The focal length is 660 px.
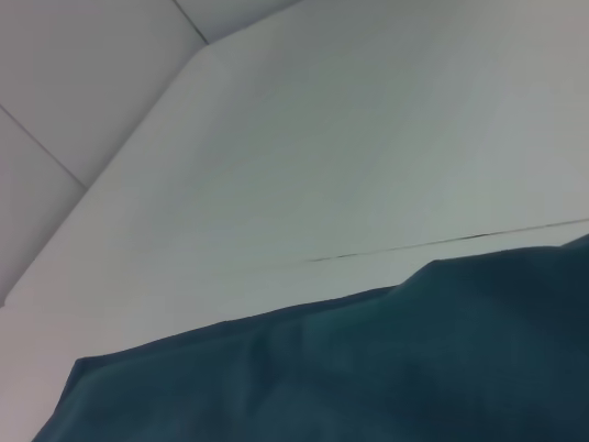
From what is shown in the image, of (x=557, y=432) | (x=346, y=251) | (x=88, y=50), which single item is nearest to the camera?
(x=557, y=432)

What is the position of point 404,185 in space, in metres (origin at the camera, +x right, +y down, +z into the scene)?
(0.090, -0.029, 0.538)

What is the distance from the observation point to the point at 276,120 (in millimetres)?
797

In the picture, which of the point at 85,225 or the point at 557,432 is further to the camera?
the point at 85,225

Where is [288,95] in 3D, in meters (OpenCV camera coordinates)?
(-0.008, -0.158, 0.833)

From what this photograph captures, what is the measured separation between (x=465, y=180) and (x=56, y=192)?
72.4 cm

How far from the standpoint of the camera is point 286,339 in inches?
19.30

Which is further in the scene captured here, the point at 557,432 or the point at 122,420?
the point at 122,420

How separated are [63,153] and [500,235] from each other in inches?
31.11

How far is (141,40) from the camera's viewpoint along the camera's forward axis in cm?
116.4

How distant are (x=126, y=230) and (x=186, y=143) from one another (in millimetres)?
162

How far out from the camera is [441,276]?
43.7 cm

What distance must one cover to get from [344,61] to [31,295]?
1.627 feet

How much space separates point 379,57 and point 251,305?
1.131ft

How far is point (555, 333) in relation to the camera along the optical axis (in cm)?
35.3

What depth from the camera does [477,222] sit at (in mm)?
454

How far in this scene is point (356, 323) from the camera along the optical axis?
456 mm

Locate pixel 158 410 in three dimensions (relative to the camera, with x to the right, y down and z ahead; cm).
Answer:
(-10.4, 14.6, 52.2)

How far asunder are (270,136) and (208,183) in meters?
0.092

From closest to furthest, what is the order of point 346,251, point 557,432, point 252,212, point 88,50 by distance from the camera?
point 557,432 → point 346,251 → point 252,212 → point 88,50

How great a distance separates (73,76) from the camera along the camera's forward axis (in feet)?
3.488

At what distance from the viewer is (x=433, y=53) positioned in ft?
2.208

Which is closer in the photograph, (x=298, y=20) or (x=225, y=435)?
(x=225, y=435)
